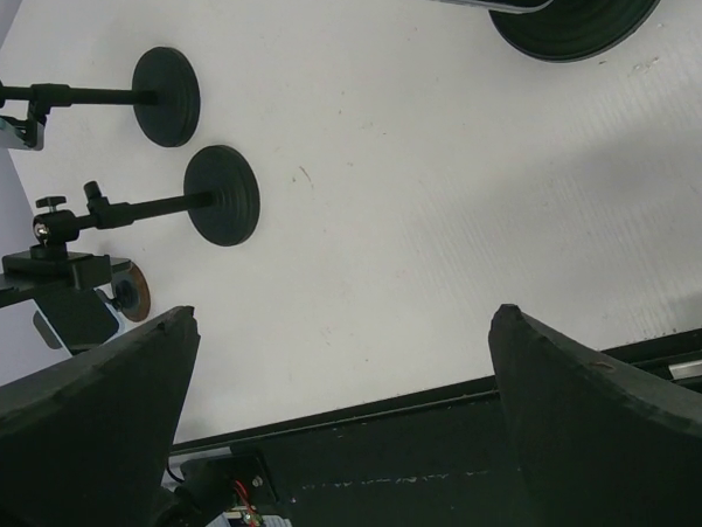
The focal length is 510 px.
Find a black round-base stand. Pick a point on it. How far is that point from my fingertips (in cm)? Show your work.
Where the fingertips would meet: at (344, 311), depth ≈ 14.9 cm
Black round-base stand: at (165, 76), depth ≈ 56.7 cm
Forward = object depth - fingertip depth = 56.7 - 14.9 = 41.8 cm
Right of the fingertips ≈ -20.7 cm
Down from the fingertips ≈ -21.5 cm
Distance = √(forward² + right² + down²) = √(41.8² + (-20.7)² + (-21.5)²) = 51.4 cm
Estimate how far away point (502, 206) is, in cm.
38.5
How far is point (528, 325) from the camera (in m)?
0.124
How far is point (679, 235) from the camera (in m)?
0.321
